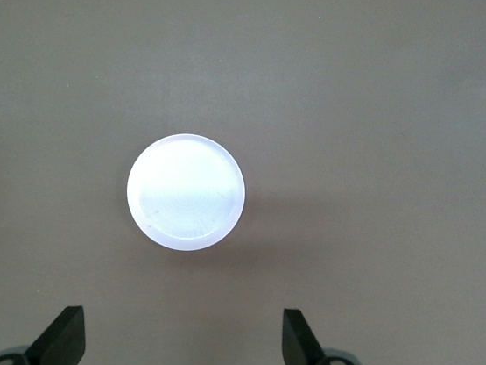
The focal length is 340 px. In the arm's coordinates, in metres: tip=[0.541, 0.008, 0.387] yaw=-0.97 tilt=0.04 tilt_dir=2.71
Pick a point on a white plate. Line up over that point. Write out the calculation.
White plate: pixel (186, 189)
Spot straight below the gripper: (207, 199)
Offset right in the image ≈ -0.033 m
Offset up in the image ≈ 0.015 m
Image right, in the arm's axes = (cos(yaw), sin(yaw)) = (cos(-0.97), sin(-0.97)) = (0.565, -0.825)
Image up, in the arm's axes = (-sin(yaw), cos(yaw)) = (0.825, 0.565)
Move = offset right × image right + offset up × image up = -0.033 × (0.565, -0.825) + 0.015 × (0.825, 0.565) = (-0.006, 0.036) m
Target = tip + move = (0.541, 0.008) + (-0.006, 0.036) = (0.535, 0.044) m
Distance to move = √((-0.006)² + 0.036²) = 0.036 m
Lined up already (within 0.02 m)? 0.036 ≥ 0.02, so no
